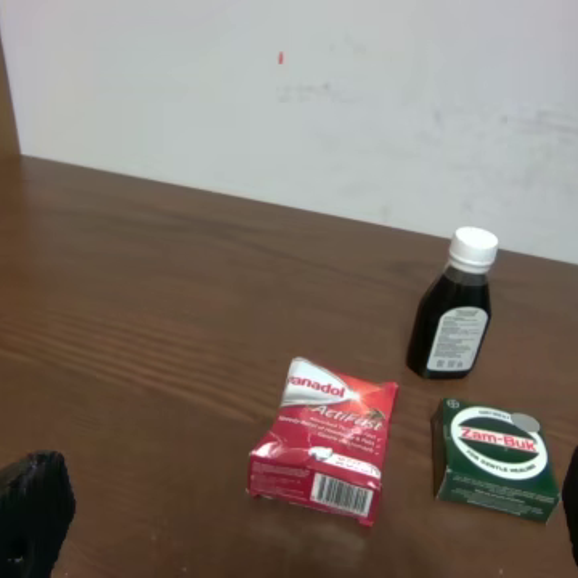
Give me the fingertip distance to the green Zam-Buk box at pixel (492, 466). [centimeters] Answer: 22.6 centimeters
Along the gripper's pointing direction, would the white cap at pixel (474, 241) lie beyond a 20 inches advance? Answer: no
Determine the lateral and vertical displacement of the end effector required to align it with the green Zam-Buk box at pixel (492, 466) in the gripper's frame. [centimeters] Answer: right by 10.3 centimeters, down by 14.1 centimeters
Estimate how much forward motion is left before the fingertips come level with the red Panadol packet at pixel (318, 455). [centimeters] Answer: 13.2 centimeters
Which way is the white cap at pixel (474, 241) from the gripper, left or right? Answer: right
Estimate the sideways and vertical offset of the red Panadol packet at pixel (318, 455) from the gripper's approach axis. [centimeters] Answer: right by 0.7 centimeters, down by 12.1 centimeters
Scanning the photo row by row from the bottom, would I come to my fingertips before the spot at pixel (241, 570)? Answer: no
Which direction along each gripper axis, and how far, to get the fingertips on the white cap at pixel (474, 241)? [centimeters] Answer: right by 10.8 centimeters, down by 4.7 centimeters, forward by 24.4 centimeters
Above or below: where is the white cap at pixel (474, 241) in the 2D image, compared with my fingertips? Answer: above
